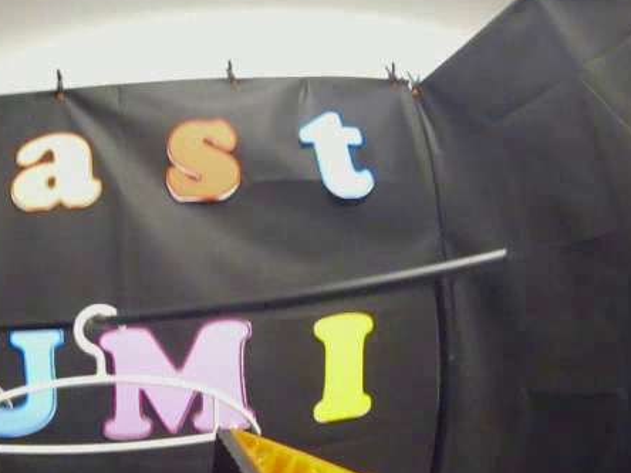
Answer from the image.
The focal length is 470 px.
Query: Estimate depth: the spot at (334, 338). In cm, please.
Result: roughly 110.5 cm
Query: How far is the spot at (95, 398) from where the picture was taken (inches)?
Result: roughly 33.5 in
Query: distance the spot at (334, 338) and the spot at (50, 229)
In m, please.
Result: roughly 0.754 m
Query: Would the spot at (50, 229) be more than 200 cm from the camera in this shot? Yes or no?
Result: no
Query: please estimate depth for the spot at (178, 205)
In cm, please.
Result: roughly 108.2 cm
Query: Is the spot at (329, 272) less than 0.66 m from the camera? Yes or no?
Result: no
